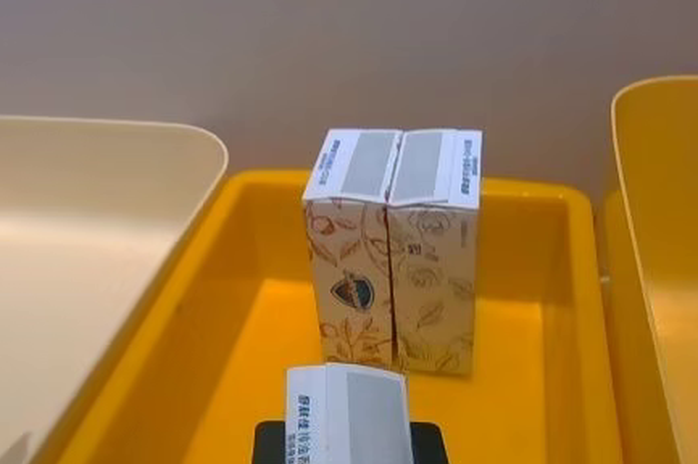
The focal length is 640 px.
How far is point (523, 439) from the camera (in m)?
0.282
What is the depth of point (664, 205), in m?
0.310
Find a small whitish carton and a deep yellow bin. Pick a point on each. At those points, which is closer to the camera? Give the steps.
Small whitish carton: pixel (437, 182), depth ≈ 25.1 cm
Deep yellow bin: pixel (529, 427), depth ≈ 28.6 cm
Compare the depths: 25.1 < 28.6
Closer to the camera: small whitish carton
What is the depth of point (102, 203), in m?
0.418
